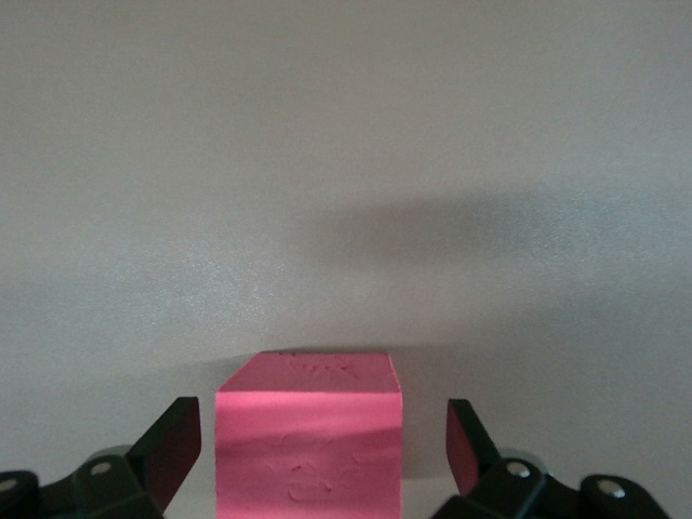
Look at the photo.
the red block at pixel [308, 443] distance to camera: 5 in.
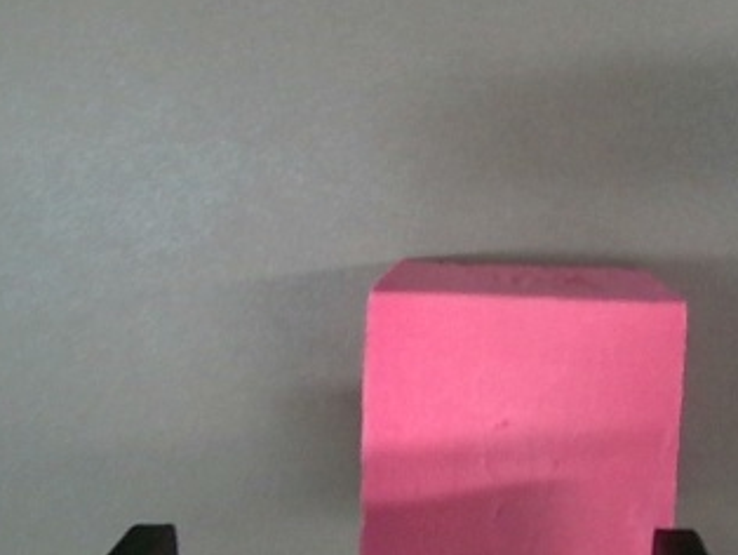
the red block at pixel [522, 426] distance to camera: 7 in.
